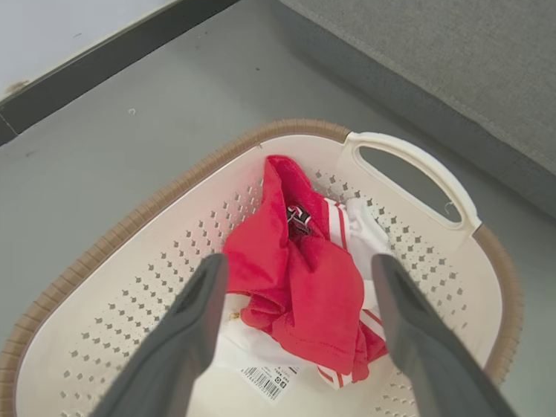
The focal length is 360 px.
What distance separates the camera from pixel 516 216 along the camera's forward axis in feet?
1.400

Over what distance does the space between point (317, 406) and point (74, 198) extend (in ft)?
1.079

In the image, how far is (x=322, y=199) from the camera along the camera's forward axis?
293 millimetres

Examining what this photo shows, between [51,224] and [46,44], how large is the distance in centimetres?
19.4

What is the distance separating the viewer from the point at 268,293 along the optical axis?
28.0 centimetres

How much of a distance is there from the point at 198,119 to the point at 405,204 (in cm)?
30.0

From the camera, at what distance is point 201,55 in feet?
1.715

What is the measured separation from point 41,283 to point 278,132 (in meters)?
0.275

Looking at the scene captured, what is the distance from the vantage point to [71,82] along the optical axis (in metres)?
0.457

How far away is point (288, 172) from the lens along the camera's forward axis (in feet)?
0.960

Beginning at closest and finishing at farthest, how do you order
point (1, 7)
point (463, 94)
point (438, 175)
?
point (438, 175) < point (463, 94) < point (1, 7)

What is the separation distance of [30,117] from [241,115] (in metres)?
0.245

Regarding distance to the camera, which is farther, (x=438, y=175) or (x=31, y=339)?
(x=438, y=175)

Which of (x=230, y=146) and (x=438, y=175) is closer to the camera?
(x=438, y=175)

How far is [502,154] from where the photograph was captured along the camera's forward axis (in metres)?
0.329

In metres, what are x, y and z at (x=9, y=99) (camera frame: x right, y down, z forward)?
(-0.291, -0.119, 0.416)

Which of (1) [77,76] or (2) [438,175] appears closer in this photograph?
(2) [438,175]

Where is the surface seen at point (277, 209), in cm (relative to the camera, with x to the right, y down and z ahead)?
(0.1, 0.1, 27.0)

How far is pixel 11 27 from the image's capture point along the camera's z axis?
1.240 ft

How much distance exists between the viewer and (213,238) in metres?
0.301

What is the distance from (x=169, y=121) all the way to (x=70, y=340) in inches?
12.06

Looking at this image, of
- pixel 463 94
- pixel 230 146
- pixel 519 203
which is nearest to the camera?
pixel 230 146

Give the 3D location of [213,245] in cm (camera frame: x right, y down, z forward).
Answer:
(-5.2, 3.1, 30.7)
